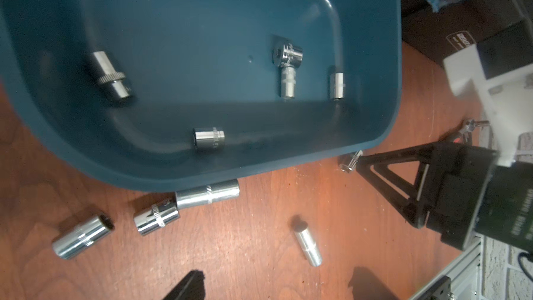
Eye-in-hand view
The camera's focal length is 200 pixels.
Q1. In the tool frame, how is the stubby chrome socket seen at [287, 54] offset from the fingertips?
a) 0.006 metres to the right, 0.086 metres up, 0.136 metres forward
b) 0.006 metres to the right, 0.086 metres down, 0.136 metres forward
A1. a) 0.006 metres to the right, 0.086 metres up, 0.136 metres forward

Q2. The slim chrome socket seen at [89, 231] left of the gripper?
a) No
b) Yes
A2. b) Yes

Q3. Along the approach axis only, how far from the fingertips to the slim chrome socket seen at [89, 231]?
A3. 0.027 metres

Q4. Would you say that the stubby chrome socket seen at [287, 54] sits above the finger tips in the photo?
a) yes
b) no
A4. a) yes

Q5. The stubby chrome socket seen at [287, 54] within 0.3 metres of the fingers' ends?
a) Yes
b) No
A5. a) Yes

